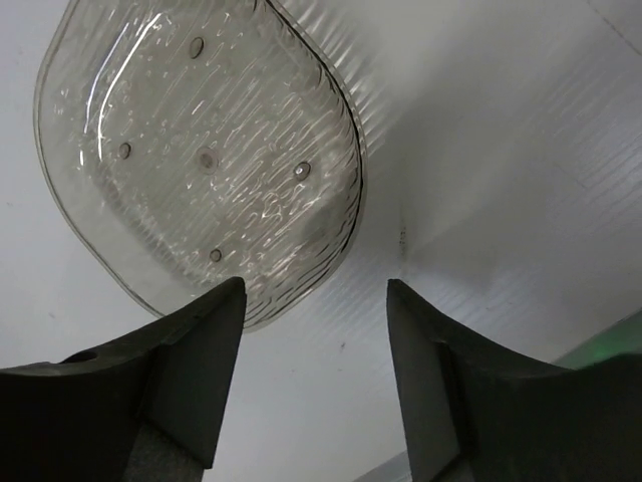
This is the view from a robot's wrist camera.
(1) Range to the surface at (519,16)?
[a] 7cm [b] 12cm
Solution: b
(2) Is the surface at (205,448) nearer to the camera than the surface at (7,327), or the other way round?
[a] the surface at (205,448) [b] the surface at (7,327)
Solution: a
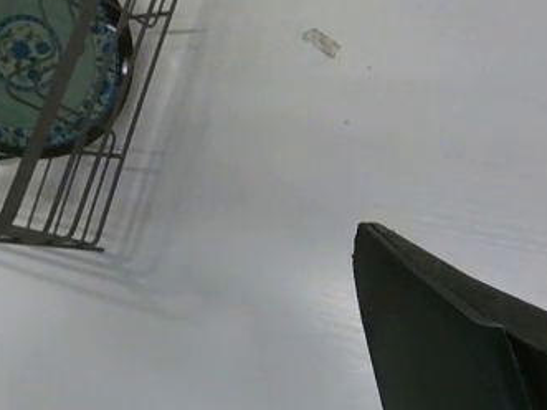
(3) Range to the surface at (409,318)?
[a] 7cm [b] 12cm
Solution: b
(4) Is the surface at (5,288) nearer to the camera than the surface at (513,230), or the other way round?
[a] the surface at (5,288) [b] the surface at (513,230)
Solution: b
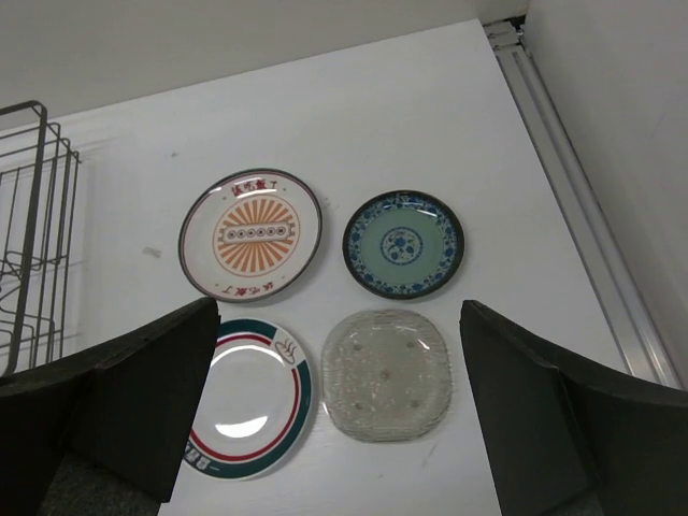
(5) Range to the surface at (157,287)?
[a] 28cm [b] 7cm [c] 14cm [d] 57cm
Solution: d
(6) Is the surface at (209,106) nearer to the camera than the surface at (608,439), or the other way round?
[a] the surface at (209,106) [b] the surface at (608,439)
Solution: b
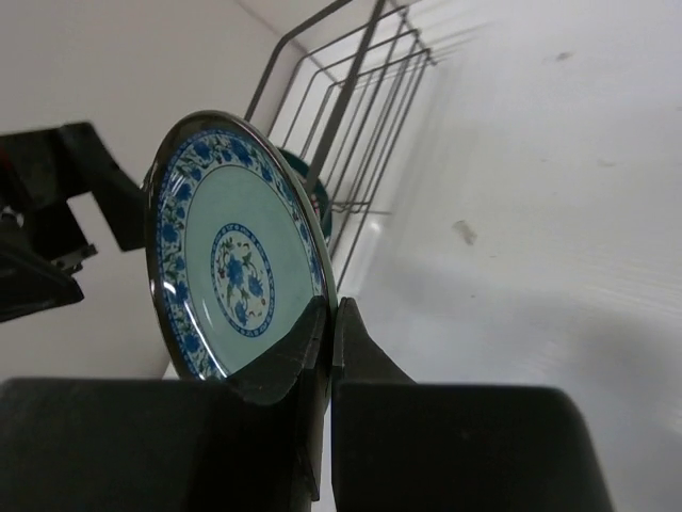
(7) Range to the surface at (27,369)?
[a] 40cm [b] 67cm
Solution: b
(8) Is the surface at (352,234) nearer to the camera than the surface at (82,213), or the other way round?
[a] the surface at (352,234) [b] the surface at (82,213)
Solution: a
